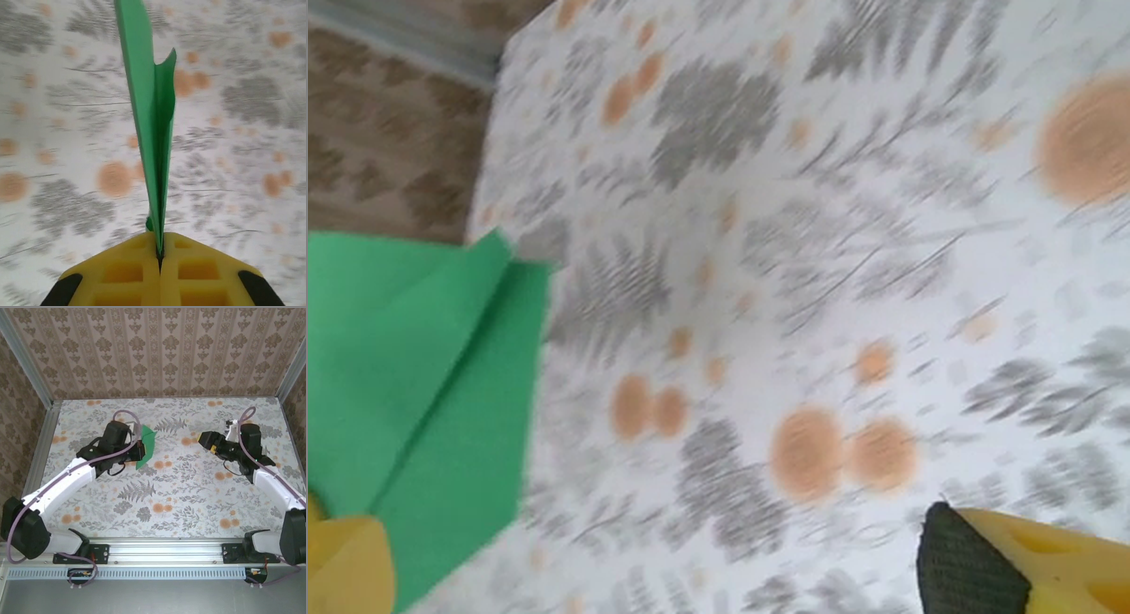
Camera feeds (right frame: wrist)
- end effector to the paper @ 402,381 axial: 14.9 cm.
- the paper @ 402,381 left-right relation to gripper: Left.
